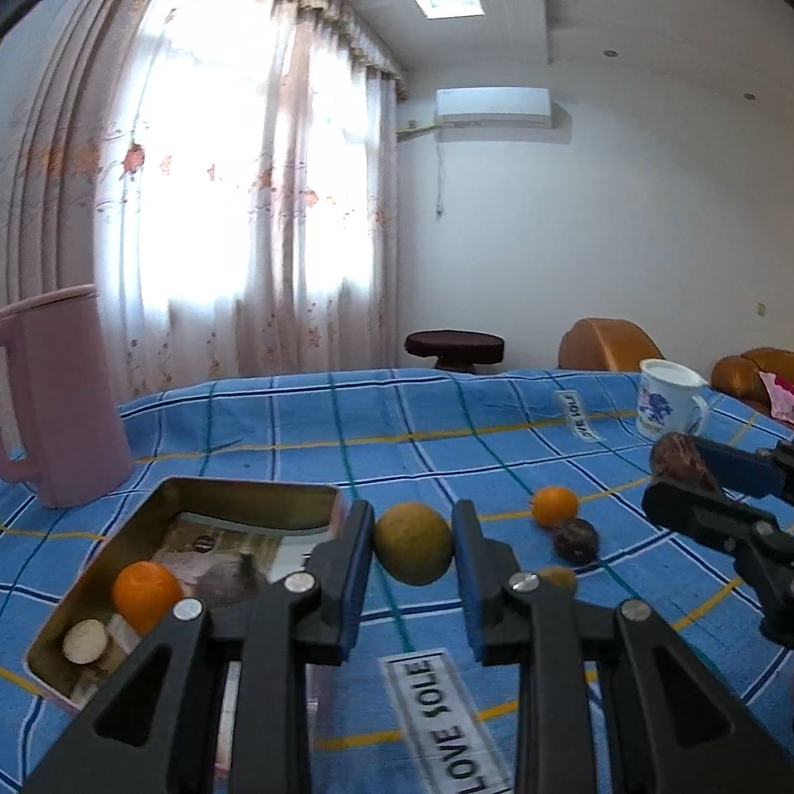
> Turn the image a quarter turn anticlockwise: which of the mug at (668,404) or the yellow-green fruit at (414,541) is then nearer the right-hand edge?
The yellow-green fruit
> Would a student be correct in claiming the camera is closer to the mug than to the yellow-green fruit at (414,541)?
No
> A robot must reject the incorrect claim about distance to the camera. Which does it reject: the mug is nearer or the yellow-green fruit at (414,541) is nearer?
The mug is nearer
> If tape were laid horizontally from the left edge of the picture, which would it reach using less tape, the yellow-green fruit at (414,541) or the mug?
The yellow-green fruit
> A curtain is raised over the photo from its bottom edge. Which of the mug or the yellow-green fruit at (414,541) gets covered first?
The yellow-green fruit
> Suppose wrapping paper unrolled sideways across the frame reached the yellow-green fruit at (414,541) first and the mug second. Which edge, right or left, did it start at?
Left
